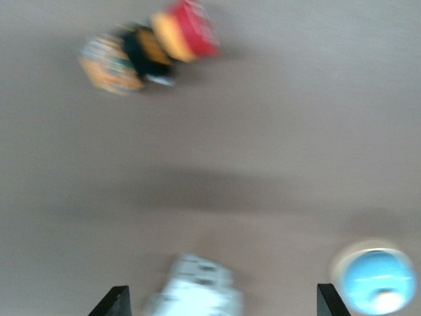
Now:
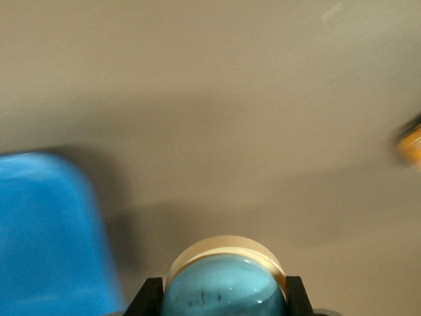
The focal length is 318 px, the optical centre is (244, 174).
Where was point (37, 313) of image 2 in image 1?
out of view
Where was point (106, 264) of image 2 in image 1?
out of view
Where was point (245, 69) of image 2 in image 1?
out of view
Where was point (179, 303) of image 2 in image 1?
moved
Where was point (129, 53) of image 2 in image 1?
out of view
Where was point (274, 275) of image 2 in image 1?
moved
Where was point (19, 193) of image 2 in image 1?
out of view
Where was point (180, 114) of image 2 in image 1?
out of view
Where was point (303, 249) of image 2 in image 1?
out of view
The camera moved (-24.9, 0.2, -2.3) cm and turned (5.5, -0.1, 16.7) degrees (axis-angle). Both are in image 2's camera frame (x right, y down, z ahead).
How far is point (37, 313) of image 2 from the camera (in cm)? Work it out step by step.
Same point in image 1: out of view, so can't triangulate
Depth ~ 27.4 cm
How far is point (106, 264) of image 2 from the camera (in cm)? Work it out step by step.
Same point in image 1: out of view, so can't triangulate
Depth ~ 26.5 cm
